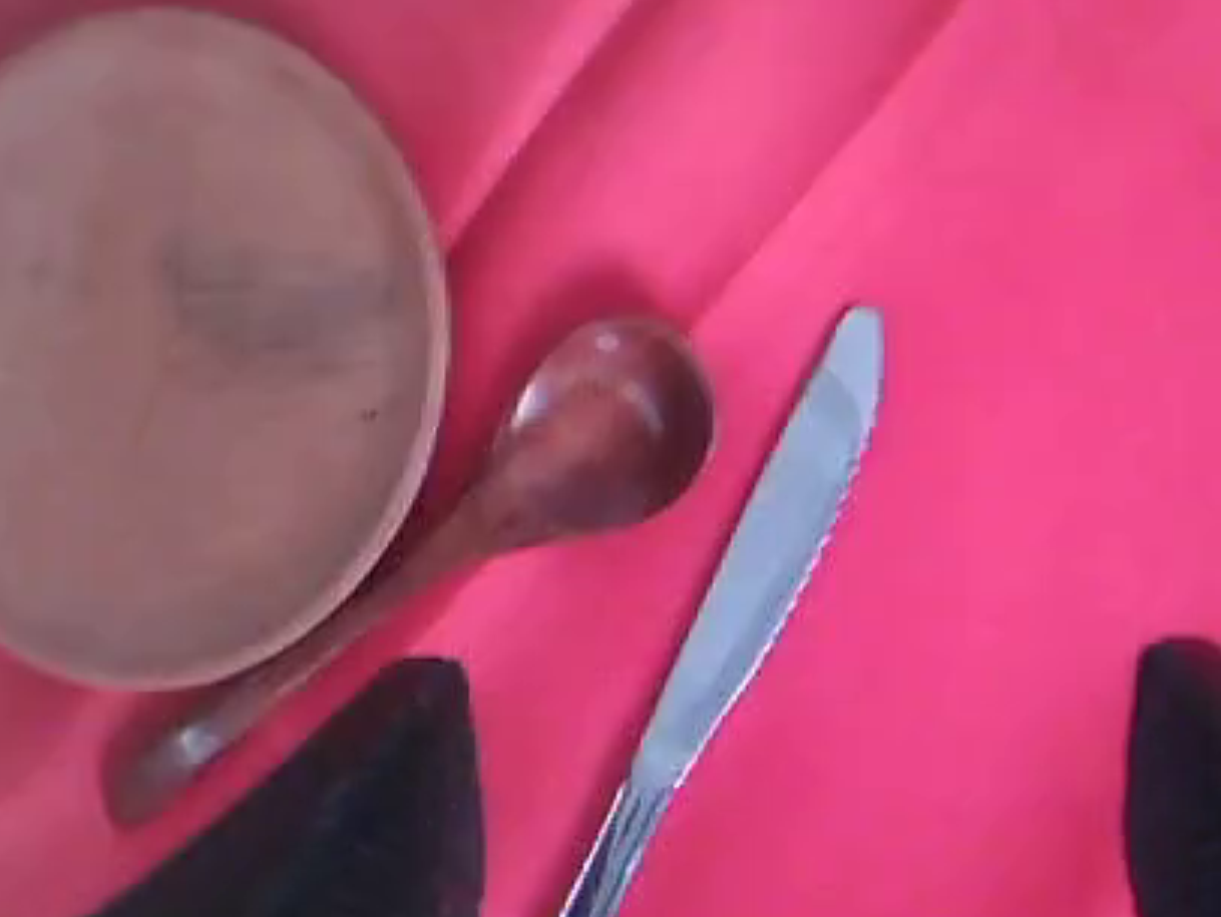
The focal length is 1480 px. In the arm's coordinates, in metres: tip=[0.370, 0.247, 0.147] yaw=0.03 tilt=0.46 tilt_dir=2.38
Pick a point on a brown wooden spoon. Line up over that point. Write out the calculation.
Brown wooden spoon: pixel (602, 440)
Where the gripper would land: (1064, 507)
Error right in the image ≈ -0.092 m
Error up in the image ≈ 0.009 m
Image right, in the arm's axes = (cos(yaw), sin(yaw)) = (cos(0.03), sin(0.03)) = (1.000, 0.030)
Image up, in the arm's axes = (-sin(yaw), cos(yaw)) = (-0.030, 1.000)
Move = error right * image right + error up * image up = -0.092 * (1.000, 0.030) + 0.009 * (-0.030, 1.000) = (-0.092, 0.006) m
New position = tip + move = (0.370, 0.247) + (-0.092, 0.006) = (0.278, 0.253) m
Distance to move = sqrt((-0.092)^2 + 0.006^2) = 0.092 m
Already lined up (within 0.02 m)? 0.092 >= 0.02, so no
